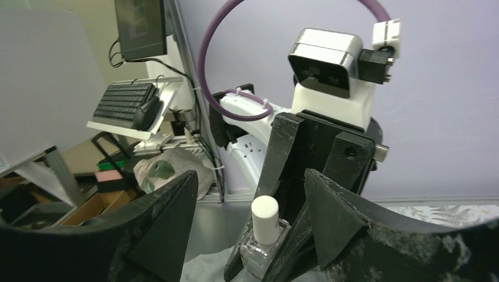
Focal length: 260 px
Question: How many centimetres is the bottle from the camera along each axis? The axes are x right, y up, z backward; give signed x, y, z.
Answer: (0.7, -6.1, -15.6)

